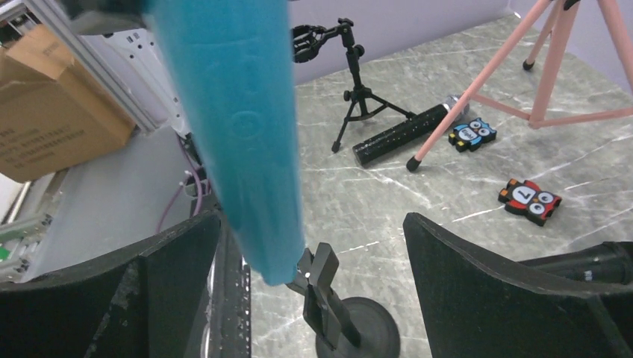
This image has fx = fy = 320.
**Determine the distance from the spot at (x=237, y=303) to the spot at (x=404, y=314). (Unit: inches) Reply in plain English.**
Straight-line distance, the spot at (x=237, y=303) to the spot at (x=404, y=314): 9.9 inches.

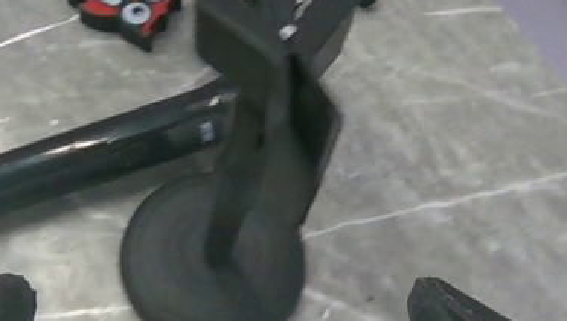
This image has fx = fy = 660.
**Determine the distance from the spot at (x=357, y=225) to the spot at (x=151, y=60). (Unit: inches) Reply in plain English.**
Straight-line distance, the spot at (x=357, y=225) to the spot at (x=151, y=60): 7.0 inches.

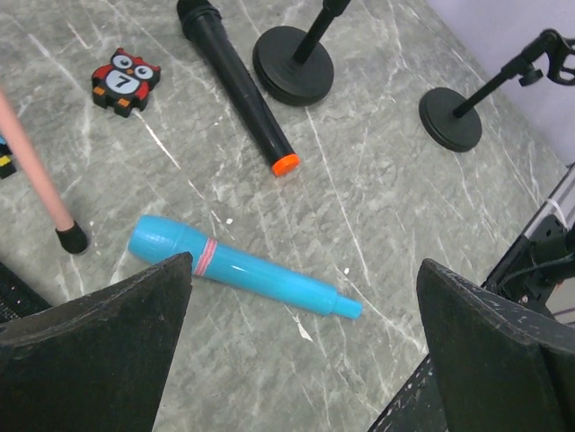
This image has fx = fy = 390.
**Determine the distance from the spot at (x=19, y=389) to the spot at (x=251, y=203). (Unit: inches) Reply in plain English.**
Straight-line distance, the spot at (x=19, y=389) to the spot at (x=251, y=203): 14.5 inches.

